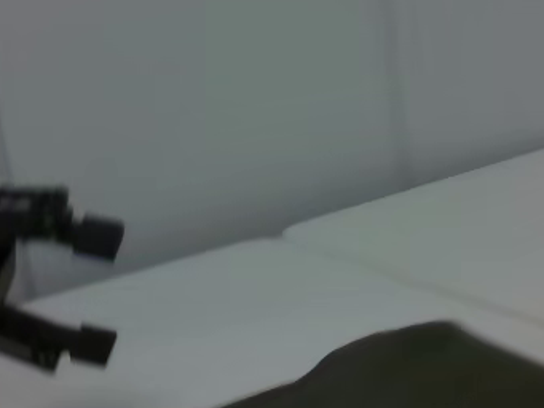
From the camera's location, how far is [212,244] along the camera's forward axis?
35.22 inches

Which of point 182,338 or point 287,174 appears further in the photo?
point 287,174

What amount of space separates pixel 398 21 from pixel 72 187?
0.36 meters

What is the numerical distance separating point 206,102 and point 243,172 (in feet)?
0.25

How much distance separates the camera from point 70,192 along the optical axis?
82.6cm

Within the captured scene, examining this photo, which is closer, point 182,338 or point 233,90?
point 182,338

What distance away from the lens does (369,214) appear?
2.912ft

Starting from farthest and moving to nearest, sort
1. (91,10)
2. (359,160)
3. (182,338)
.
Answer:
(359,160) → (91,10) → (182,338)

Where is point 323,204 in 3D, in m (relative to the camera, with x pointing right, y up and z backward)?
(0.050, -0.001, -0.943)

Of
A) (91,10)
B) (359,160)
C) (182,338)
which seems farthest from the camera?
(359,160)

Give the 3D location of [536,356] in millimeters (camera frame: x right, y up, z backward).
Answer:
(147, -85, -559)

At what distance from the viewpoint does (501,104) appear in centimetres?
102.2

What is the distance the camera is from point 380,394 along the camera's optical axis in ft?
1.65

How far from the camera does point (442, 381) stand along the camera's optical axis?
0.53 meters

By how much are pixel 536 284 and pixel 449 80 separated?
365 mm

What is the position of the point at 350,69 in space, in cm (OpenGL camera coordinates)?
(7.5, 13.0, -93.3)

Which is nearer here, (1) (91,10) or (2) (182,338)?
(2) (182,338)

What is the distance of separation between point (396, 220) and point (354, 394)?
36.9 cm

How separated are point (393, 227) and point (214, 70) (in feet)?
0.69

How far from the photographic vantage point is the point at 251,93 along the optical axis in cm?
88.8

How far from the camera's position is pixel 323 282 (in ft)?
2.37

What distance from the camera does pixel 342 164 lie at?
947 millimetres

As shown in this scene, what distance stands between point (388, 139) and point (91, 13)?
0.33 m
